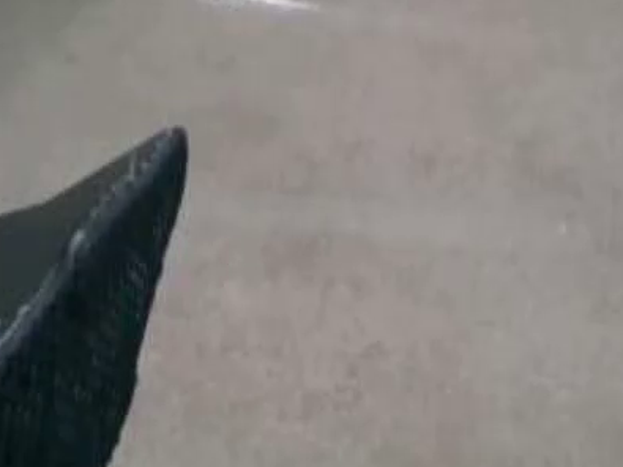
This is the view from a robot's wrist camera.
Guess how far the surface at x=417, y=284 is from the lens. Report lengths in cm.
72 cm
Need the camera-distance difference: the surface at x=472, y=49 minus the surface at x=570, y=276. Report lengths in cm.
32 cm
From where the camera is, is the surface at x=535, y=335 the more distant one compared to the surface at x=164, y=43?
No
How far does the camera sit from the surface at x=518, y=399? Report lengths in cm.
63 cm
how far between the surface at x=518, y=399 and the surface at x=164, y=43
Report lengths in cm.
61 cm
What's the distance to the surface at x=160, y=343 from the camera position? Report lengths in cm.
66 cm
